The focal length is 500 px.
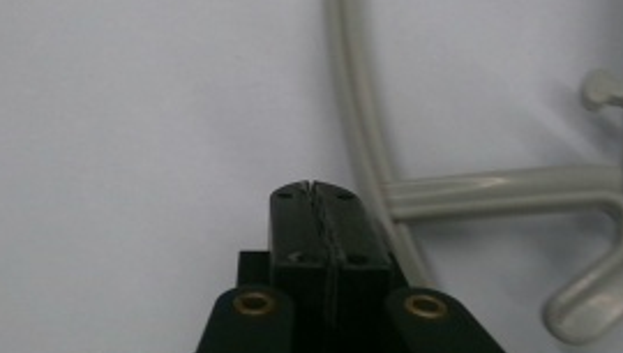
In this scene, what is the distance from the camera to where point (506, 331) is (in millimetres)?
117

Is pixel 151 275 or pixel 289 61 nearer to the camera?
pixel 151 275

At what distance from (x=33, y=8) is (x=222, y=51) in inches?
2.81

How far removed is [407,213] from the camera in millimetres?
116

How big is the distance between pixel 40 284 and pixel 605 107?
15.6cm

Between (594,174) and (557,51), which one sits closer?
(594,174)

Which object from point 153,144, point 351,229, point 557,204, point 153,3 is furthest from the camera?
point 153,3

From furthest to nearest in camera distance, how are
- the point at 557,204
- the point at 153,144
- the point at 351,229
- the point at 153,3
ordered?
1. the point at 153,3
2. the point at 153,144
3. the point at 557,204
4. the point at 351,229

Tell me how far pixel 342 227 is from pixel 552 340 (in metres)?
0.062

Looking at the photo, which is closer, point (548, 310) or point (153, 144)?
point (548, 310)

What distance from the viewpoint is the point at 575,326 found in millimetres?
102

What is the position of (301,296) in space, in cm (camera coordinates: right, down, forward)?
(-0.2, 1.8, 7.7)

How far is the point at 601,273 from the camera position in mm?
107

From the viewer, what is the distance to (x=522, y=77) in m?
0.149

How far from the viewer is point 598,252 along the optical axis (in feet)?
0.410

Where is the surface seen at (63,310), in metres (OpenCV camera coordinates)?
(-0.062, 0.033, 0.118)

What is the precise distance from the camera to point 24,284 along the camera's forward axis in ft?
0.398

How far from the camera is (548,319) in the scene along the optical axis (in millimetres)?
105

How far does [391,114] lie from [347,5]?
37 mm

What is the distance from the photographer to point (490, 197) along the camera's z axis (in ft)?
0.386

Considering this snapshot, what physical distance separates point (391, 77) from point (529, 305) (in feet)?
0.232

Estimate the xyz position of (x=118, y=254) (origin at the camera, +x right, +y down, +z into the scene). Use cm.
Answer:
(-5.0, 2.0, 12.5)
